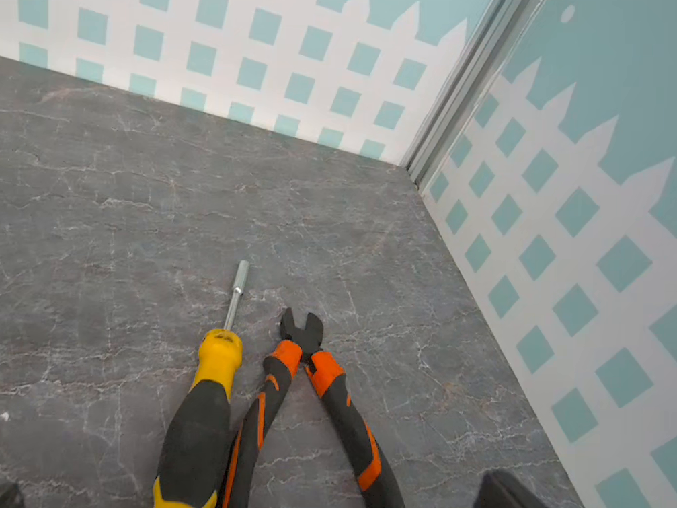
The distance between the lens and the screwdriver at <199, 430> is 8 in.
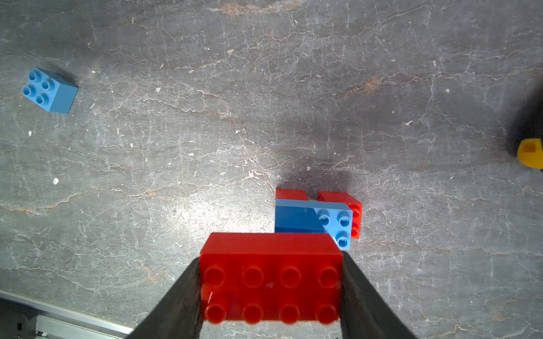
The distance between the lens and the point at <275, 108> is 8 in.
